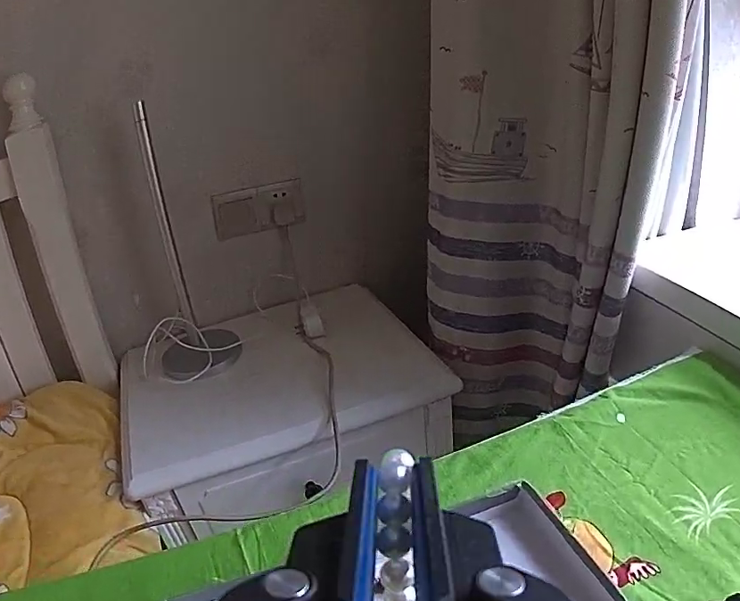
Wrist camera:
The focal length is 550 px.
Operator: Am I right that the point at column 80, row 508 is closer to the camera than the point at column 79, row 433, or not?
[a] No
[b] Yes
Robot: b
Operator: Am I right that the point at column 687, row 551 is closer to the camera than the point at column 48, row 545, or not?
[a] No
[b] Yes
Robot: b
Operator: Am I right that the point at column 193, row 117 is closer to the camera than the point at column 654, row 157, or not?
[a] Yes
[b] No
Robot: b
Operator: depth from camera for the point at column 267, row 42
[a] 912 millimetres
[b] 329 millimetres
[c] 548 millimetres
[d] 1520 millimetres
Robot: a
